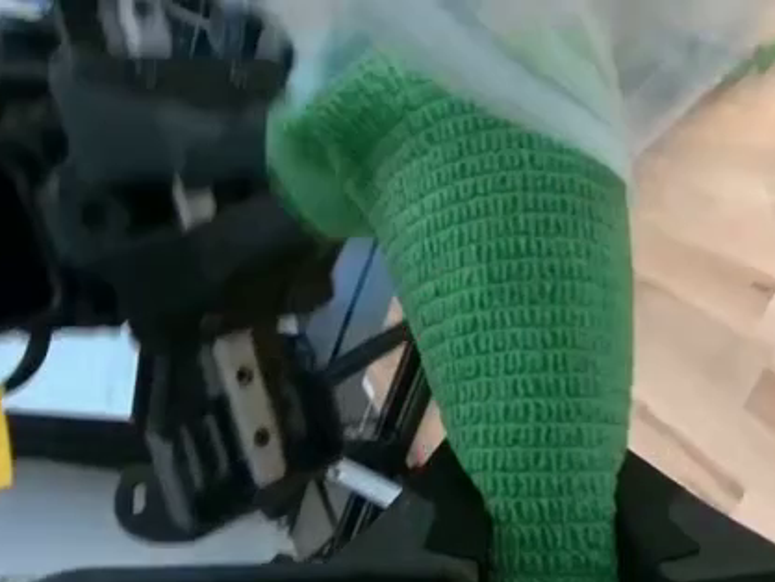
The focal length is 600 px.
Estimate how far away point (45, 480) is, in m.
2.53
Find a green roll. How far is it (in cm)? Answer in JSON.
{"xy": [488, 206], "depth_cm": 7.6}
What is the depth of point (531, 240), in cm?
7.5
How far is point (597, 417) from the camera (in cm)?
7.4
